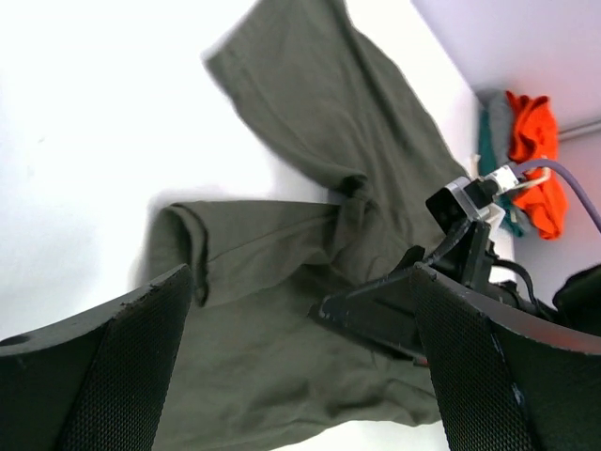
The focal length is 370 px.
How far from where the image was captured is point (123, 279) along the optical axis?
221mm

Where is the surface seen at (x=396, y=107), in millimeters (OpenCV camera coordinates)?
(125, -148, 468)

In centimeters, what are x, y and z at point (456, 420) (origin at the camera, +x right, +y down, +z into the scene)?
(4.7, 5.8, 10.6)

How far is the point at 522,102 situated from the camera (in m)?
0.73

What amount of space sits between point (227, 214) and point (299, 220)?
0.253ft

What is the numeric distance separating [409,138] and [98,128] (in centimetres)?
37.8

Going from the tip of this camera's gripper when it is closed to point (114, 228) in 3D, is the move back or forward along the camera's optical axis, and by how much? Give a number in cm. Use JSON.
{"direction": "forward", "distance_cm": 7.3}

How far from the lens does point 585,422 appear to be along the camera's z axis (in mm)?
61

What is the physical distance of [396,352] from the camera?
0.25 meters

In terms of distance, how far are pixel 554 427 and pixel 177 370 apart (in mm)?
210

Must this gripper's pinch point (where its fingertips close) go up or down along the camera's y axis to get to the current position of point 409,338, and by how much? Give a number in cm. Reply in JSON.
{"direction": "down", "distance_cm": 5.6}

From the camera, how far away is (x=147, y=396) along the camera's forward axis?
111mm

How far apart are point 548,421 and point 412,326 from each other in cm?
17.1

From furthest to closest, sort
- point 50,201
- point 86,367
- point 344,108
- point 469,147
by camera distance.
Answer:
1. point 469,147
2. point 344,108
3. point 50,201
4. point 86,367

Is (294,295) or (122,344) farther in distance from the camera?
(294,295)

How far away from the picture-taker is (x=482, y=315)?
91 millimetres

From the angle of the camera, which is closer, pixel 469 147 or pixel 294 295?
pixel 294 295

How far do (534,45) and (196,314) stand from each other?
0.76 meters

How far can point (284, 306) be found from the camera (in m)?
0.30

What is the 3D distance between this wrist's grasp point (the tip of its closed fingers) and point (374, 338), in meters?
0.12

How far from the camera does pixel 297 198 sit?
13.38 inches

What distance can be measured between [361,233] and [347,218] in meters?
0.03

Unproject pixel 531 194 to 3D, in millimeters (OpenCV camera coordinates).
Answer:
(425, -52, 661)

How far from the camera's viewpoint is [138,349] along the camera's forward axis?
0.10m

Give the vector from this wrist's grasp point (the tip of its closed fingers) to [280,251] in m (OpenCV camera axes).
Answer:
(-0.013, 0.005, 0.153)

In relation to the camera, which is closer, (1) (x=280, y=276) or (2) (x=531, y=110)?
(1) (x=280, y=276)

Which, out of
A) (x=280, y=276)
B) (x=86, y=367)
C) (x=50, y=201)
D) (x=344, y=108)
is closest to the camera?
(x=86, y=367)
